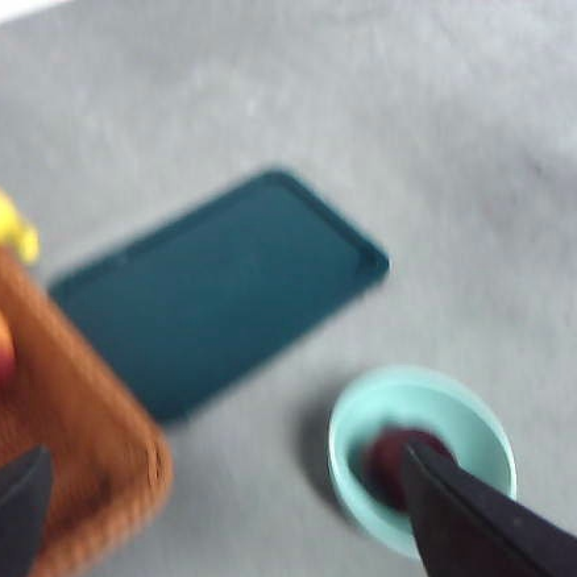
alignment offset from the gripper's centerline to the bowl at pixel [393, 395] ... 119 mm to the right; 137 mm down.
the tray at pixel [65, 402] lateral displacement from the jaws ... 112 mm to the left.
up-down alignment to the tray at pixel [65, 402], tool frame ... 125 mm down.
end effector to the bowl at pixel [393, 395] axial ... 285 mm.
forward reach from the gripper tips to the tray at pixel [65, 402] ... 254 mm.
